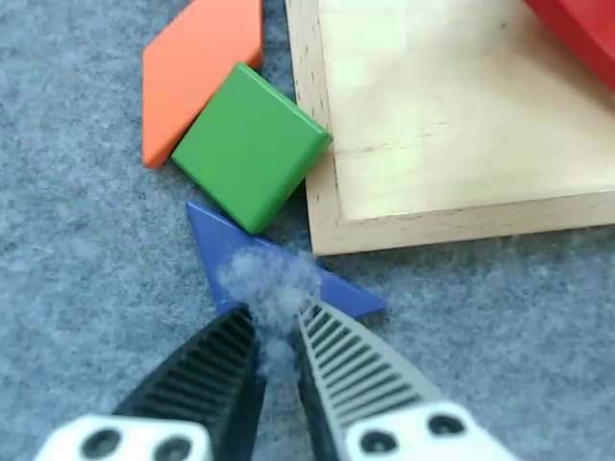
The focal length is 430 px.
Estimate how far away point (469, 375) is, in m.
0.127
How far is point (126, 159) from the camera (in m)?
0.134
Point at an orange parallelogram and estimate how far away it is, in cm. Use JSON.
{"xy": [214, 34], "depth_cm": 12.7}
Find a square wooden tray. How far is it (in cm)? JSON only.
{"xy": [473, 129], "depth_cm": 13.0}
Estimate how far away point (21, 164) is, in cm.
13.5
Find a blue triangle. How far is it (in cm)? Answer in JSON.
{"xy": [221, 239], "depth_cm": 12.4}
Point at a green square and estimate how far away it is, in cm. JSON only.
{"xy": [253, 144], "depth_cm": 11.9}
